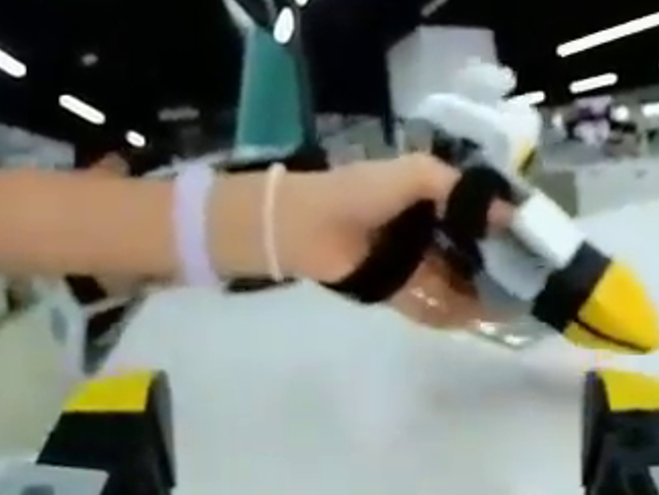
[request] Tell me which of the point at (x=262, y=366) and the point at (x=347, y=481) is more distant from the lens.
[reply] the point at (x=262, y=366)
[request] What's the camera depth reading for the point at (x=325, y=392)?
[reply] 0.247 metres
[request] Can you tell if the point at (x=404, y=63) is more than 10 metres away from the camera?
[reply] no
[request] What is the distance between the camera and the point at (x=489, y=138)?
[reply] 0.230 metres
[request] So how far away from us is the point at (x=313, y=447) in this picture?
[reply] 0.192 metres
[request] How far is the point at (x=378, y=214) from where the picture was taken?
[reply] 0.214 metres
